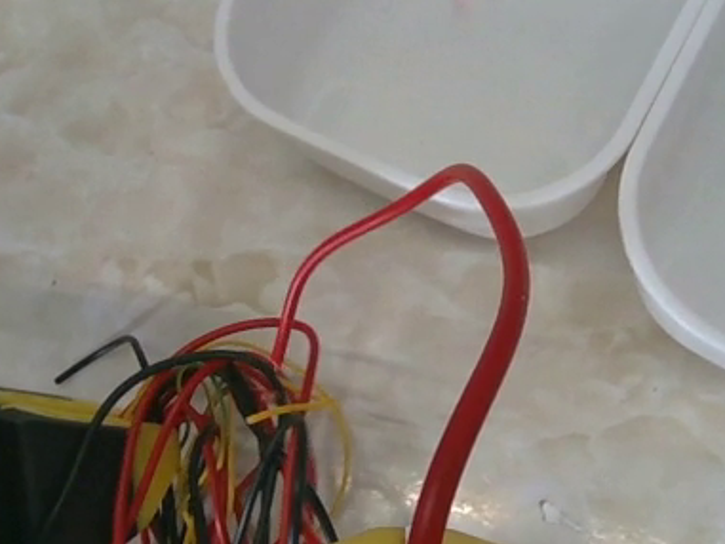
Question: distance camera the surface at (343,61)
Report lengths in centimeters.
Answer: 34.0 cm

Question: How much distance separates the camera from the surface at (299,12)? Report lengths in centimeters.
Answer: 32.2 cm

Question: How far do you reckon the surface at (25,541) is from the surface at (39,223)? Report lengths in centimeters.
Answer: 17.8 cm

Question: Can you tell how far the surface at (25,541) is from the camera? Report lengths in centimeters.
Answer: 21.9 cm

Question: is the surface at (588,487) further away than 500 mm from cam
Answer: No

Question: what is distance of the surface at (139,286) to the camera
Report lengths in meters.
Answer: 0.333 m

